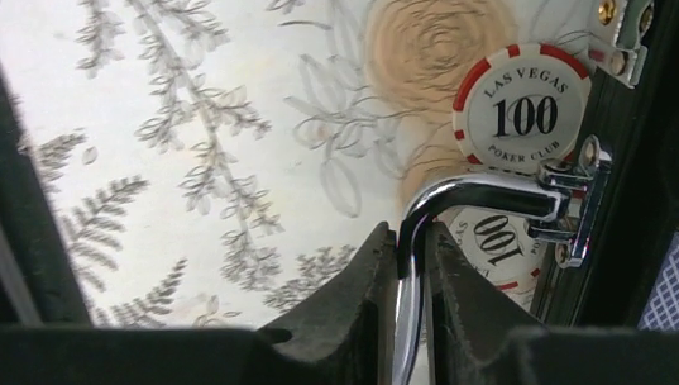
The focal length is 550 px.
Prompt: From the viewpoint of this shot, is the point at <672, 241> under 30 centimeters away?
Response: yep

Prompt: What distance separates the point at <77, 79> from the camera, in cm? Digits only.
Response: 15

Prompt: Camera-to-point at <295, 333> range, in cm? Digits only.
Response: 8

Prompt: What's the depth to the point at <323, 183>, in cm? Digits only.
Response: 16

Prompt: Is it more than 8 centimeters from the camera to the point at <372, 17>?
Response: yep

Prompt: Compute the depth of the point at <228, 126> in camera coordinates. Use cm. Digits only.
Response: 15

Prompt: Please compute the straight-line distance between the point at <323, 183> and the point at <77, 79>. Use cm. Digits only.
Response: 7

